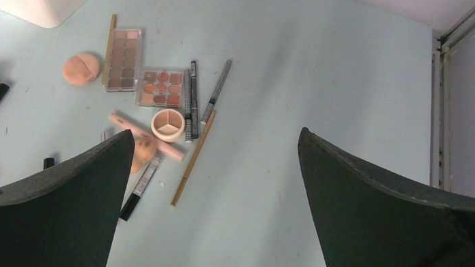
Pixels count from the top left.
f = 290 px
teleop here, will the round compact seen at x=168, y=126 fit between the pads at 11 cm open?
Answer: yep
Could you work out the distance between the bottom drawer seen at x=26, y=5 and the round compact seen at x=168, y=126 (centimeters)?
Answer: 32.2 cm
